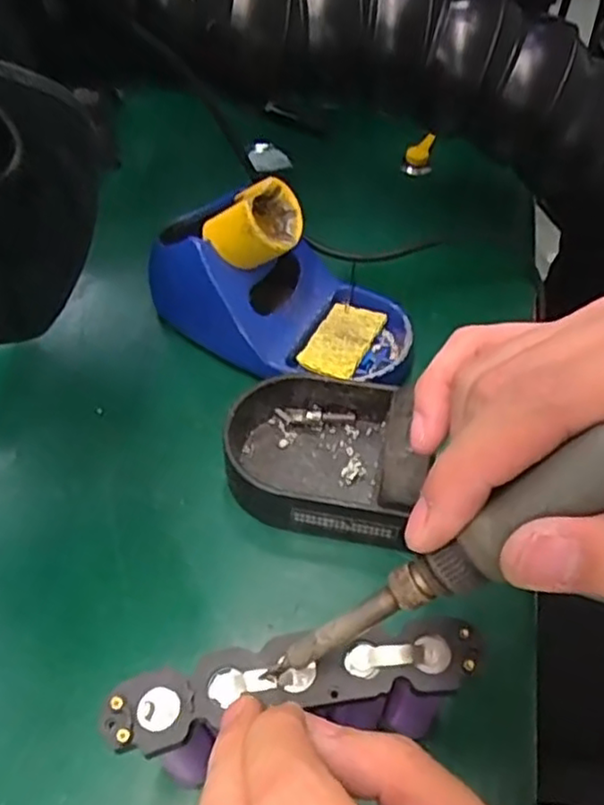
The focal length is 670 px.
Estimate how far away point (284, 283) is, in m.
0.328
